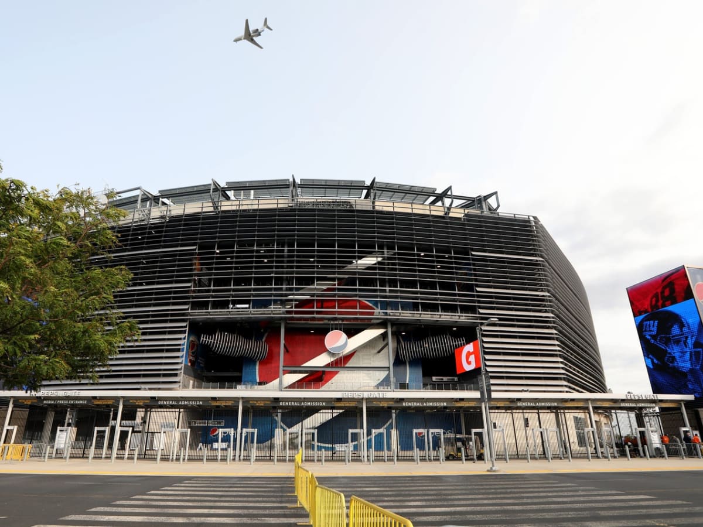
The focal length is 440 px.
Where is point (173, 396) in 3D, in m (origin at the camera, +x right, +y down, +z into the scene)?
(-11.21, 8.40, 27.45)

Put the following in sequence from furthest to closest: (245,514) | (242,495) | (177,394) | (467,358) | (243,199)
(243,199)
(467,358)
(177,394)
(242,495)
(245,514)

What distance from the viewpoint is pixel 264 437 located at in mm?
38500

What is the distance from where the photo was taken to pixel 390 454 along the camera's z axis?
3362 cm

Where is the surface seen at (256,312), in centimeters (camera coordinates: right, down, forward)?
(-803, 417, 3672)

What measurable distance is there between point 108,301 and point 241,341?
26.7m

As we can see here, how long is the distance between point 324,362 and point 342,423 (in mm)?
5541

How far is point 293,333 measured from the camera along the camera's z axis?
4184 centimetres

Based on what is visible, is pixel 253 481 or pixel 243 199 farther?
pixel 243 199

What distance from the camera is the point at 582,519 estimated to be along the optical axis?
8.86m

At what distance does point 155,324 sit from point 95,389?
6323 mm

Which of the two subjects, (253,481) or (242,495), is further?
(253,481)

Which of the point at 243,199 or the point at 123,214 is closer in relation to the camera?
the point at 123,214

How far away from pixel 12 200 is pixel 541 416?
4438 cm

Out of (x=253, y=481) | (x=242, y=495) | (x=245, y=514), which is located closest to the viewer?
(x=245, y=514)

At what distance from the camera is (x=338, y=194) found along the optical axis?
4544 centimetres

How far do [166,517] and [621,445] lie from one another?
3920cm

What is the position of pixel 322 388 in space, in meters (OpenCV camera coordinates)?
(-2.70, 11.63, 40.47)

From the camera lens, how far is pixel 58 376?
38.2 ft

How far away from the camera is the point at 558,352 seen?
128ft

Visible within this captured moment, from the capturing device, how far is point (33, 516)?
349 inches

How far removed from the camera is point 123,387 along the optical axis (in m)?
34.1

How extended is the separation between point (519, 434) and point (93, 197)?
40.8 metres
